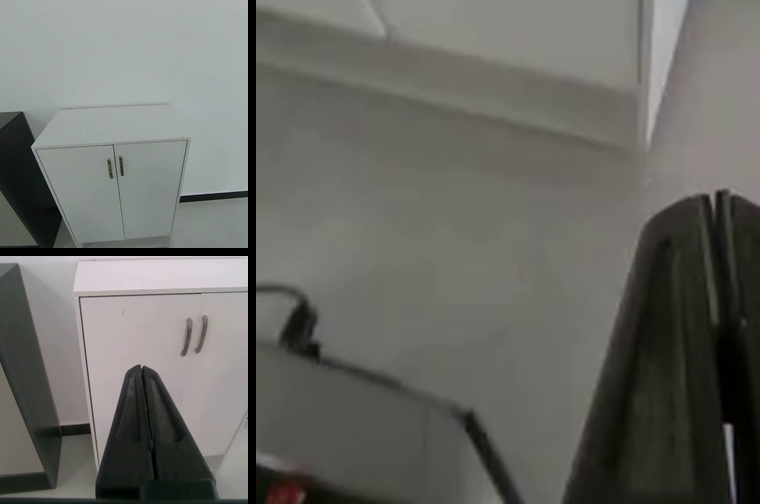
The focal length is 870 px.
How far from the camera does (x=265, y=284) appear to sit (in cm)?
106.9

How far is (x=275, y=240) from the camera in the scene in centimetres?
108.8

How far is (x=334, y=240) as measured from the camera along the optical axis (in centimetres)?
107.5

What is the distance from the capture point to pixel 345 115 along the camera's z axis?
112.8 centimetres

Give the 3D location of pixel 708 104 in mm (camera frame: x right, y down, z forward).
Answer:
(255, -187, 1079)

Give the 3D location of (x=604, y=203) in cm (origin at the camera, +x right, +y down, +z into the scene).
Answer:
(12.0, -5.9, 104.9)

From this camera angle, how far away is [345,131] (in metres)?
1.12

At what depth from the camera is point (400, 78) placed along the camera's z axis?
3.622 ft

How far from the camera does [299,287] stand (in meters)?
1.07

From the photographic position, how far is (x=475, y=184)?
3.501 ft

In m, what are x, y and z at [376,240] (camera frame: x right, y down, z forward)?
(-0.149, -0.014, 1.065)

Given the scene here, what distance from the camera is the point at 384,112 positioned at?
1.12 metres
